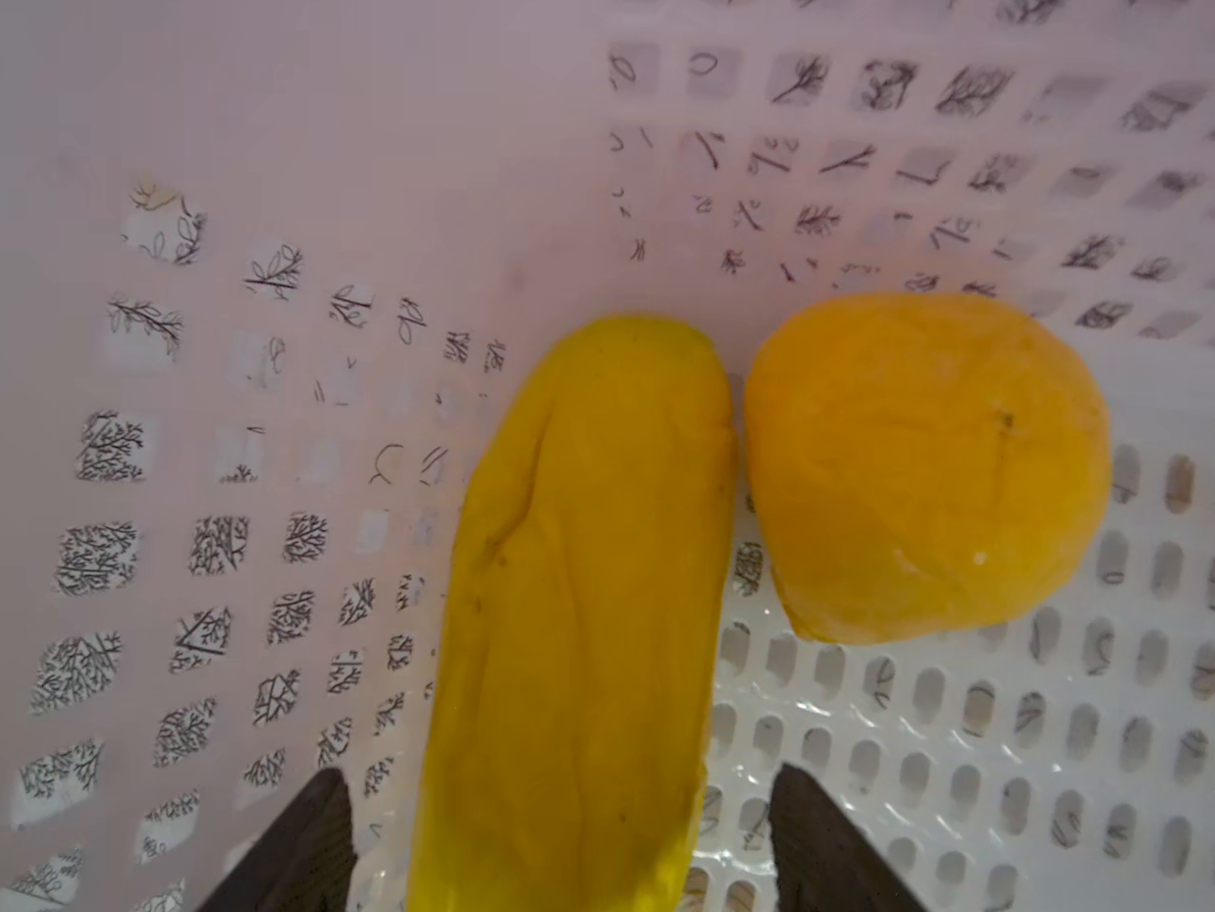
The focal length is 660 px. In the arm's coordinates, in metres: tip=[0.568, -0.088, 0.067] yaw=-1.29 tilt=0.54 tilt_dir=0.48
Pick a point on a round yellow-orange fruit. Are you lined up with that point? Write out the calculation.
Round yellow-orange fruit: pixel (922, 410)
Spot straight below the gripper: (558, 811)
Error right in the picture ≈ 0.049 m
Error up in the picture ≈ 0.052 m
Picture right, in the arm's axes = (cos(yaw), sin(yaw)) = (cos(-1.29), sin(-1.29)) = (0.277, -0.961)
Picture up, in the arm's axes = (-sin(yaw), cos(yaw)) = (0.961, 0.277)
Move = error right × picture right + error up × picture up = 0.049 × (0.277, -0.961) + 0.052 × (0.961, 0.277) = (0.064, -0.033) m
Target = tip + move = (0.568, -0.088) + (0.064, -0.033) = (0.632, -0.121) m
Length of the move = √(0.064² + (-0.033)²) = 0.072 m
Lined up (within 0.02 m)? 0.072 ≥ 0.02, so no
